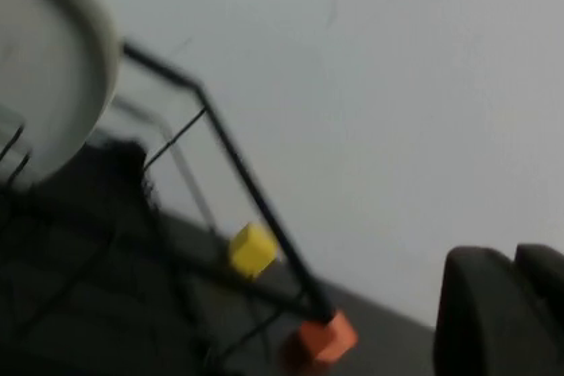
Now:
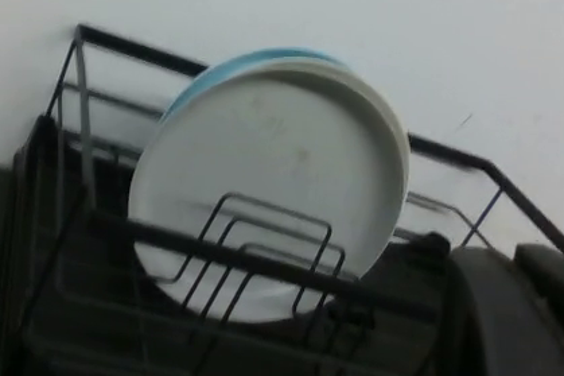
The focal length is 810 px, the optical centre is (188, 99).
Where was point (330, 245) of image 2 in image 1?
[19, 142]
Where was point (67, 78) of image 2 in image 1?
out of view
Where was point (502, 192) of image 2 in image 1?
[205, 111]
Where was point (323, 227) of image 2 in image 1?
[16, 122]
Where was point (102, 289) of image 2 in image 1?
out of view
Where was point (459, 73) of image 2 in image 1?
out of view
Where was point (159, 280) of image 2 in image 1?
out of view
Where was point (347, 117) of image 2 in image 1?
[63, 18]
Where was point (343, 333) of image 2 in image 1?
[17, 228]
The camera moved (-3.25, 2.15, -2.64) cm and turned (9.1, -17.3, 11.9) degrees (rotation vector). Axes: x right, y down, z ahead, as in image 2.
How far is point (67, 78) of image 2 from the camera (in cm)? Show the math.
Match in image 1: out of view, so can't triangulate
Depth: about 68.8 cm
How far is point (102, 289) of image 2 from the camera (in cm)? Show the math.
Match in image 1: out of view, so can't triangulate
Depth: about 57.8 cm
